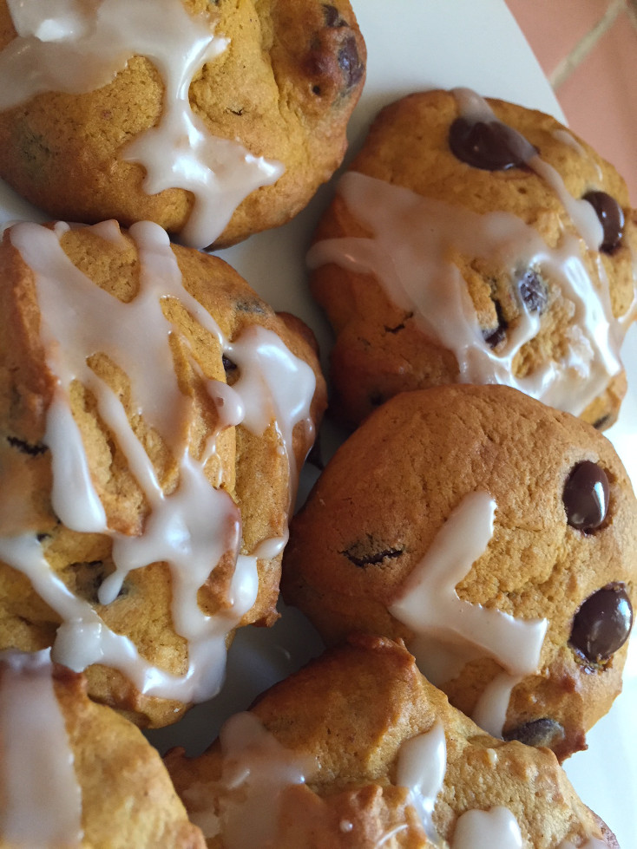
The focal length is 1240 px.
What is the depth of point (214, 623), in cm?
13.9
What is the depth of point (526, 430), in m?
0.15
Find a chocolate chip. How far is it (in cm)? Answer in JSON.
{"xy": [489, 145], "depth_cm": 17.1}
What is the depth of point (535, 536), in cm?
15.1
